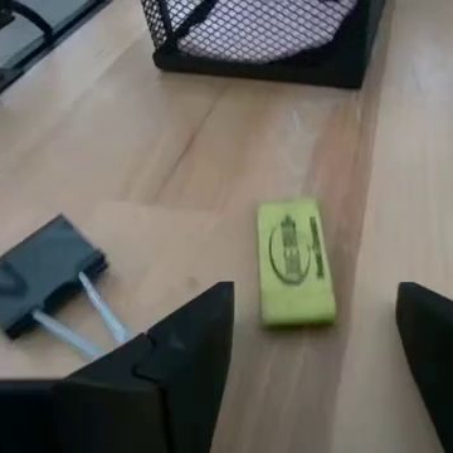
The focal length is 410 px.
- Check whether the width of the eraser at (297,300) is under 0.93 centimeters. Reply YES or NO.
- NO
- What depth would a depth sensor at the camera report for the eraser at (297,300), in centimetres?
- roughly 11.4 centimeters
